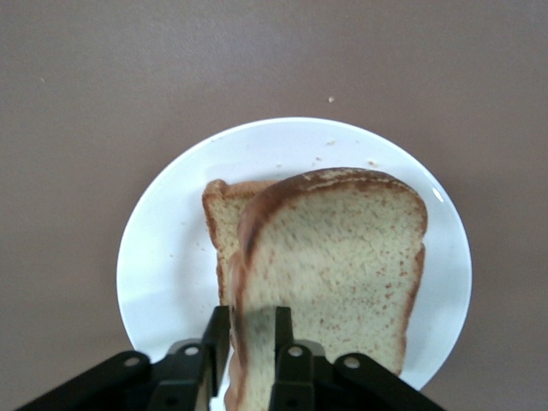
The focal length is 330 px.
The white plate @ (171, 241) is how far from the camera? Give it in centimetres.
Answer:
It's roughly 20 cm from the lens.
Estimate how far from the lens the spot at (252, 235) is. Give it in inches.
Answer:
Estimated at 6 in.
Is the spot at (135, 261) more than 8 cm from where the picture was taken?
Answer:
yes
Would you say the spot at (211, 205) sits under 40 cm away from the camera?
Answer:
yes
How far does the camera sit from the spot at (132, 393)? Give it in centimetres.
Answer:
I'd say 10 cm.
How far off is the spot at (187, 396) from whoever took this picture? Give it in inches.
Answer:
It's 3 in away.
